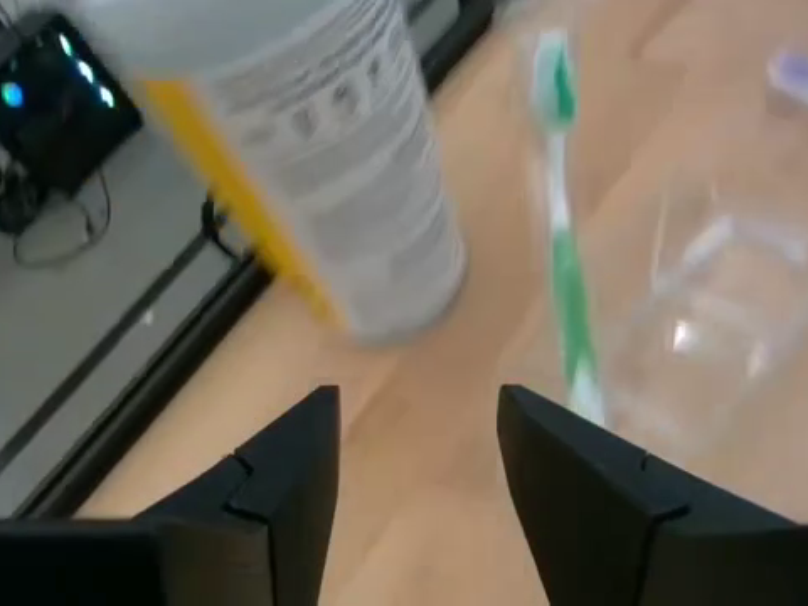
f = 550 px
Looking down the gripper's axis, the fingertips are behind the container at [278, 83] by eighty-nine millimetres.
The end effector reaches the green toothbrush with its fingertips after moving forty-nine millimetres right, sixty-six millimetres up and eighty-eight millimetres forward.
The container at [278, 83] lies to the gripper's left.
